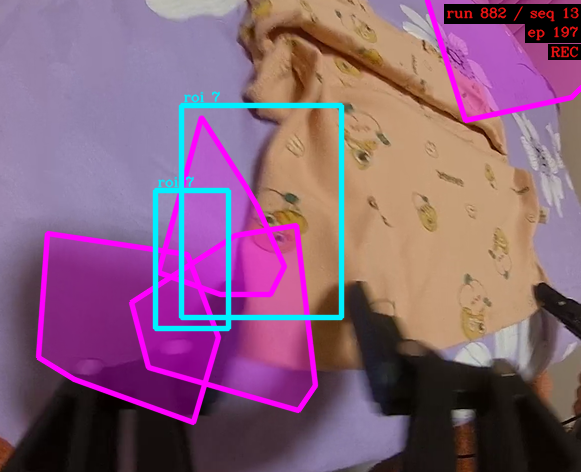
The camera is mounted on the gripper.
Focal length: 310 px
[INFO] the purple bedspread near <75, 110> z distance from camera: 107 mm
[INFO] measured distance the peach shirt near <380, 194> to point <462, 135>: 174 mm
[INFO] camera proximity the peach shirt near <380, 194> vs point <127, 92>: Point <127, 92>
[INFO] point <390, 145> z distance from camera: 186 mm
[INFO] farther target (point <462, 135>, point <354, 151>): Point <462, 135>
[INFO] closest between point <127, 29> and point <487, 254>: Point <127, 29>
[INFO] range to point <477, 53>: 473 mm
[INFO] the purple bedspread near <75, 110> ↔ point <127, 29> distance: 69 mm
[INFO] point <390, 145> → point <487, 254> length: 126 mm
